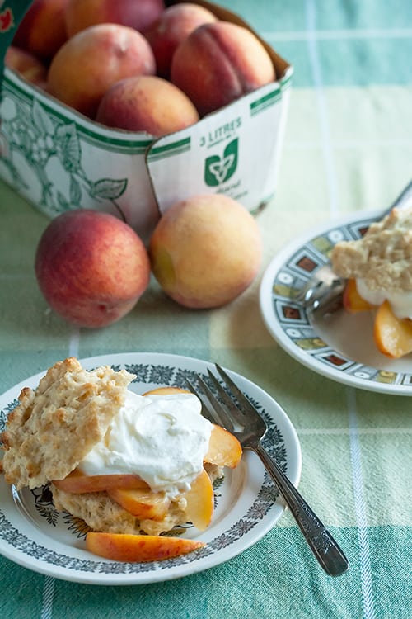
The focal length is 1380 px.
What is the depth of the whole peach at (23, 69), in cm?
95.6
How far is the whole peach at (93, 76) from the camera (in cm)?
90.5
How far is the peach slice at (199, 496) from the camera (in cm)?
69.0
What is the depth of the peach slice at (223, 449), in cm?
71.1
